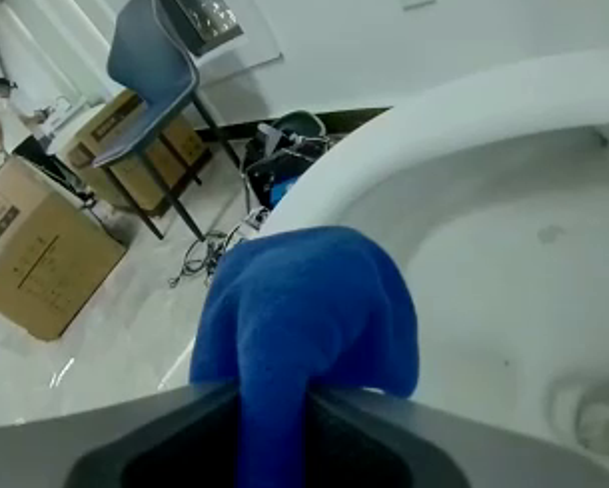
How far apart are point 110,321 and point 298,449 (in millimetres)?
1208

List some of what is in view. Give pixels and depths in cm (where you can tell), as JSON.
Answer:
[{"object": "seat", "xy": [568, 101]}, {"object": "cloth", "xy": [302, 323], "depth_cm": 10.3}]

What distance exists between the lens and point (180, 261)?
40.90 inches

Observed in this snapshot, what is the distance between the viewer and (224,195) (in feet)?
3.911

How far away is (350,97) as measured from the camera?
949 mm

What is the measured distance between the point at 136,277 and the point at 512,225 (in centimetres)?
123.7

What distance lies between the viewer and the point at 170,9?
1.337 metres

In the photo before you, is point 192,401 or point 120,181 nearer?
point 192,401

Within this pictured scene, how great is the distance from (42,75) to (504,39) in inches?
183.13

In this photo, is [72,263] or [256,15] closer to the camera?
[256,15]

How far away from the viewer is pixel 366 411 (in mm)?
80

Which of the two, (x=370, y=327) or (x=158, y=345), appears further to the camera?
(x=158, y=345)

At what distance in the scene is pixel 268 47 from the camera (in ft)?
3.082

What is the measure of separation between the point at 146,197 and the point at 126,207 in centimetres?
34.6

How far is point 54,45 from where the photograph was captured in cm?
201.6

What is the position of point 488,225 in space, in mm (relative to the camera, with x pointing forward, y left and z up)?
(234, -152, 15)

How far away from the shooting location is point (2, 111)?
1.673 metres

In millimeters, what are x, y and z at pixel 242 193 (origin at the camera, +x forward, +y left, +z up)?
(1139, 238, 198)
